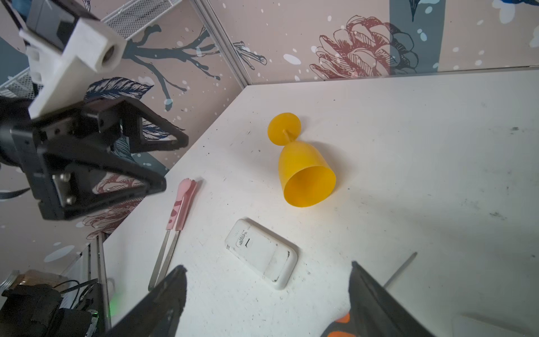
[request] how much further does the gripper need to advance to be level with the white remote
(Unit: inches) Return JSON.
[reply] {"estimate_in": 5.3}
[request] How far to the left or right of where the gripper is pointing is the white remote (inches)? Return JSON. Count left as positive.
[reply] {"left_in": -0.1}
